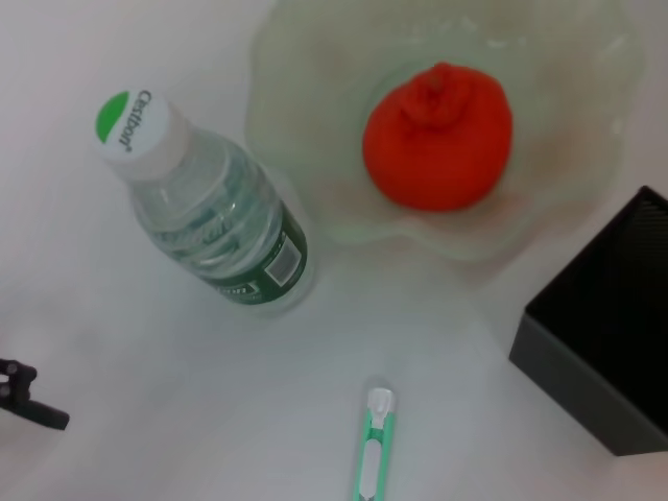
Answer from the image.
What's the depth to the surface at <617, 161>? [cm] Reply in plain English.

From where the picture was taken, the surface at <617, 161> is about 35.4 cm away.

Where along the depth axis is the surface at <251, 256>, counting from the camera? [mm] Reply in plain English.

In camera coordinates, the surface at <251, 256> has a depth of 289 mm.

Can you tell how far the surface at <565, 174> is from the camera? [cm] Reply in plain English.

From the lens, the surface at <565, 174> is about 36.0 cm away.

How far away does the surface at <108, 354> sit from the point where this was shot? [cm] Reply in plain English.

The distance from the camera to the surface at <108, 354> is 38.0 cm.

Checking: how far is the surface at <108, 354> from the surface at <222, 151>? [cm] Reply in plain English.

The distance separating the surface at <108, 354> and the surface at <222, 151> is roughly 18.4 cm.

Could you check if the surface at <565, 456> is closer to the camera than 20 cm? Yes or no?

No

